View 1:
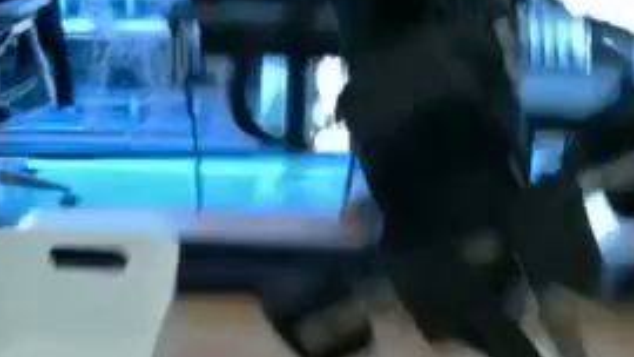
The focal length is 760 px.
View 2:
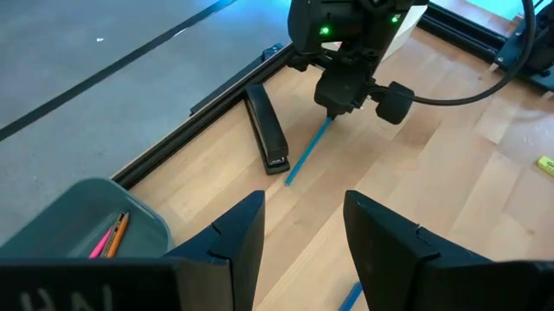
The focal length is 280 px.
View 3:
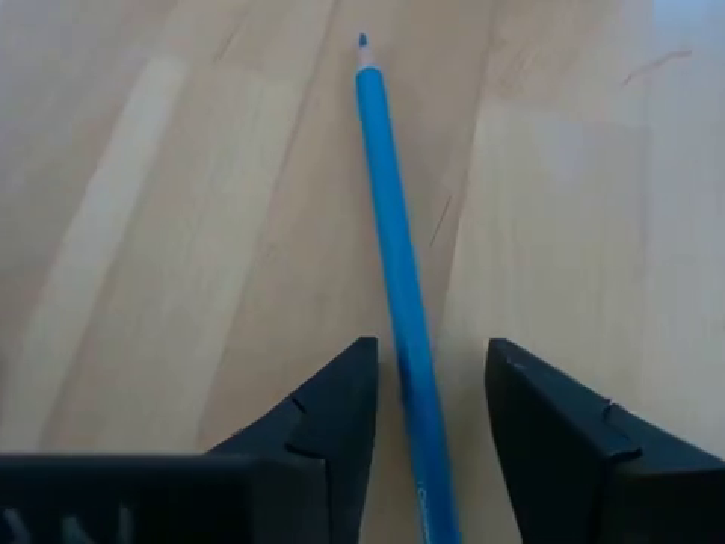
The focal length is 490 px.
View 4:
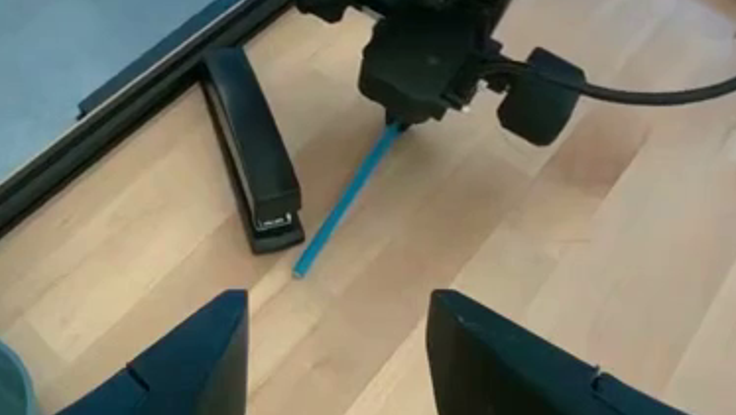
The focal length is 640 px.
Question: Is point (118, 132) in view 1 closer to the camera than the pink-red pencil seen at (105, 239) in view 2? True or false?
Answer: False

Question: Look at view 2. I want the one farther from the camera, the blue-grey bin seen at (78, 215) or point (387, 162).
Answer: point (387, 162)

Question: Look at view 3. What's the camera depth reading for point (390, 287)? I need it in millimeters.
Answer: 108

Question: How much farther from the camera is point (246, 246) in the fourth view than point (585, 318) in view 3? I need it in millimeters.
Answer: 309

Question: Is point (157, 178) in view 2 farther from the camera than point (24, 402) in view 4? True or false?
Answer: True

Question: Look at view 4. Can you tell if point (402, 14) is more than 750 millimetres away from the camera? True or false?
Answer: False

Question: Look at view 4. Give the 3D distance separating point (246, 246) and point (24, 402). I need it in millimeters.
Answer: 166

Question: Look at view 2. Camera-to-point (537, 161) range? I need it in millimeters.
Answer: 462

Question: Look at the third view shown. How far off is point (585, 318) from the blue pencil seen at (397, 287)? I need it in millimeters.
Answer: 45

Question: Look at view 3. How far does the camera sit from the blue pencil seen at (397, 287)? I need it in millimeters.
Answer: 107

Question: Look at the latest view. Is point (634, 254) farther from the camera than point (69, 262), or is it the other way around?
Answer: point (634, 254)

